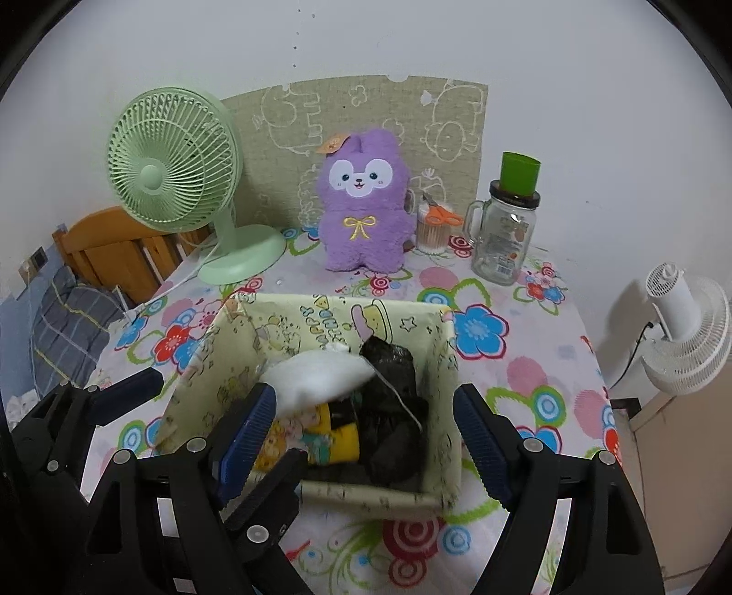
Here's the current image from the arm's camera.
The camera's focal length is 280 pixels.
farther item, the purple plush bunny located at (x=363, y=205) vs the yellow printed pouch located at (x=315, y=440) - the purple plush bunny
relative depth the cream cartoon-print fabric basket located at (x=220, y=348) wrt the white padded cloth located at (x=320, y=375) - 1.5 inches
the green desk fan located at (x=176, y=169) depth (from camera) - 9.6 inches
